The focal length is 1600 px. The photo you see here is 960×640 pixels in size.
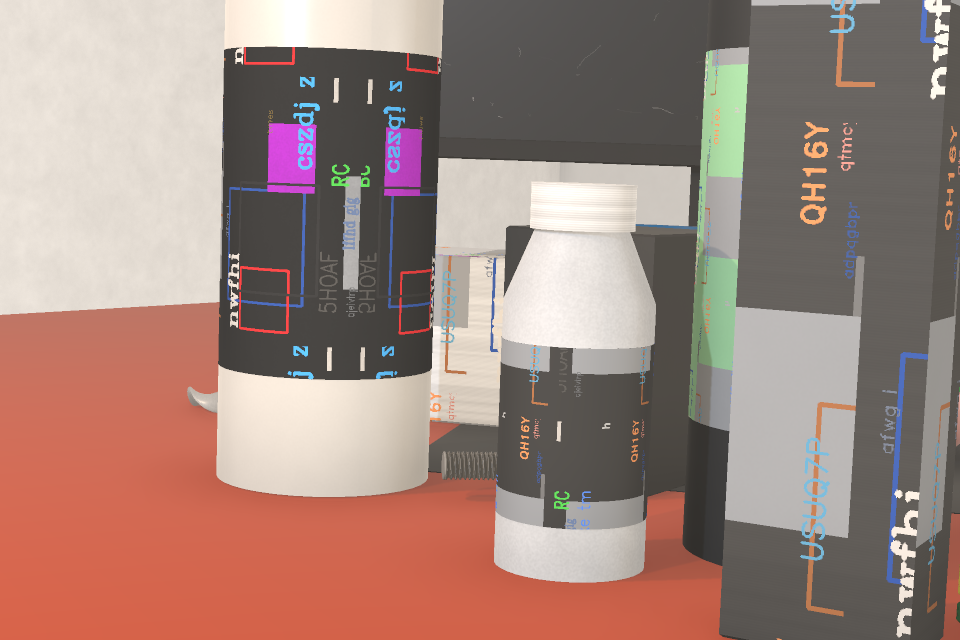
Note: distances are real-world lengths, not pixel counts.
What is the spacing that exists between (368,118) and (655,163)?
1.301 ft

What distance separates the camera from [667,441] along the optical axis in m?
0.565

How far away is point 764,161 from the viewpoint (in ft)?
1.252

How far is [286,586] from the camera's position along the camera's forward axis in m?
0.429

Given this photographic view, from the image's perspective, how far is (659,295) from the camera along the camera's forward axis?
55.1cm

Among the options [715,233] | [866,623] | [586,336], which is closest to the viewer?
[866,623]

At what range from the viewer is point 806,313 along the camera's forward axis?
0.379 m

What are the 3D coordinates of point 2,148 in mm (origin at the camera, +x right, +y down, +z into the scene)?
(-918, -330, 3067)

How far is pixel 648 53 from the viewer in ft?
2.940

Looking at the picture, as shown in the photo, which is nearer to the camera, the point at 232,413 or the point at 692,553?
the point at 692,553

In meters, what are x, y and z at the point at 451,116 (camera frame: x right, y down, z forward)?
(-0.016, -0.117, 0.918)

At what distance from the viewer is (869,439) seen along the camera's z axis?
373 mm

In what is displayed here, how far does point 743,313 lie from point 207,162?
320.5 cm

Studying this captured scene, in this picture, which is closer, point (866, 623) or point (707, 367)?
point (866, 623)

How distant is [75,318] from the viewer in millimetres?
1069

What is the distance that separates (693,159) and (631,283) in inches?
18.46

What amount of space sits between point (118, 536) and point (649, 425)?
16.2 cm

